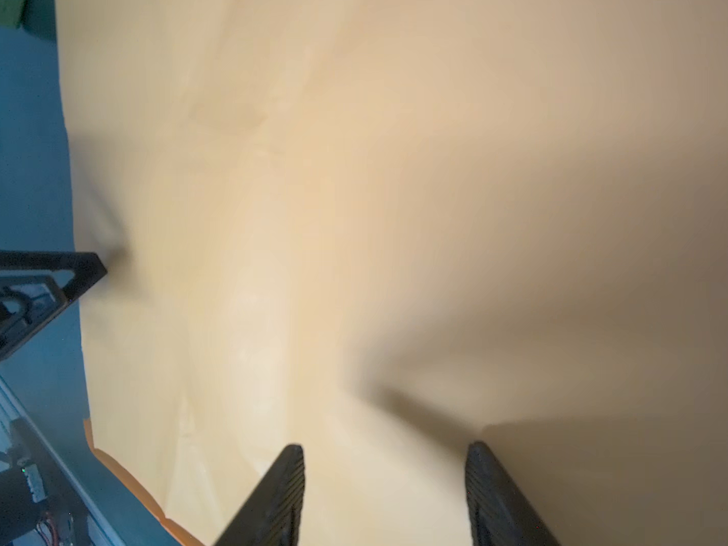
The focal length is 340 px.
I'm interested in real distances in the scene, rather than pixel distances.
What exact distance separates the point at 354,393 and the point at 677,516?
0.085 metres

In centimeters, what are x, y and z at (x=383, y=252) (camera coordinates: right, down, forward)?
(0.6, -0.6, 10.2)

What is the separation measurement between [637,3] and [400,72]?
5.1 centimetres

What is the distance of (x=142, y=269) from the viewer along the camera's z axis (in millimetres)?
190

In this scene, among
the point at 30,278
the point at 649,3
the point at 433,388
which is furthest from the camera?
the point at 30,278

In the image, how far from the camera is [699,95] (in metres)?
0.062

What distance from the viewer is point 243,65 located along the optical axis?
4.84 inches

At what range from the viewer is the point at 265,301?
0.437 ft

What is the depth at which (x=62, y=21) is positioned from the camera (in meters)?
0.217

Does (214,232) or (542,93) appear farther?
(214,232)

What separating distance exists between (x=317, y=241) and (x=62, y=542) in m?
0.400

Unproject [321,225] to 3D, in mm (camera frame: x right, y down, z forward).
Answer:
(-13, -15, 113)

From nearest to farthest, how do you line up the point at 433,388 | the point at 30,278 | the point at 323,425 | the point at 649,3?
the point at 649,3
the point at 433,388
the point at 323,425
the point at 30,278

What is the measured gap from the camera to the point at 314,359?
0.408 ft

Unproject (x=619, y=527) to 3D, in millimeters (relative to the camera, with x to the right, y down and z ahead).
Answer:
(60, 56, 78)

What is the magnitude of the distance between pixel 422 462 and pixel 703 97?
10.8cm

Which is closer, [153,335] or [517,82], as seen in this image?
[517,82]

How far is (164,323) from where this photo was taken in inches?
7.21

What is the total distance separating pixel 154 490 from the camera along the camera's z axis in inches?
8.87

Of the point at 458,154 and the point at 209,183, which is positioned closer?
the point at 458,154

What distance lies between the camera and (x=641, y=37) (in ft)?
0.214

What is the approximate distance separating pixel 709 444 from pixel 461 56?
96 mm

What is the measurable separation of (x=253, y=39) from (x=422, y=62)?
6.7 centimetres
